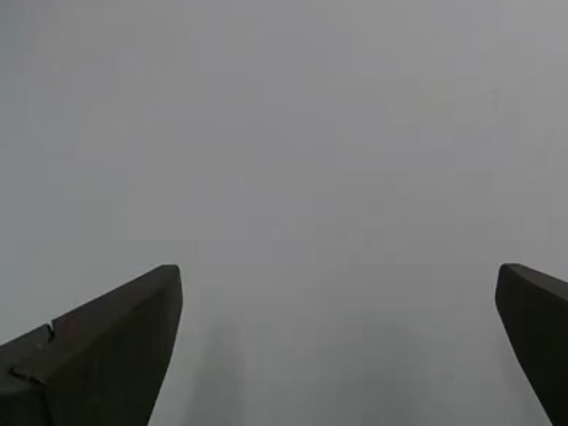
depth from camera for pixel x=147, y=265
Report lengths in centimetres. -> 14.9
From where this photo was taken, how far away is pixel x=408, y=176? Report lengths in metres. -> 0.165
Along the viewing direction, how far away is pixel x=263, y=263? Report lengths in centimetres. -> 14.7
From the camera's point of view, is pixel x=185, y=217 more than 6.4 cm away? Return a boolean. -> true
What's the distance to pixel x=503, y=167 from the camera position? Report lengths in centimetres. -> 16.5
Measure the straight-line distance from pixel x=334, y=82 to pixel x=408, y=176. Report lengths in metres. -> 0.059
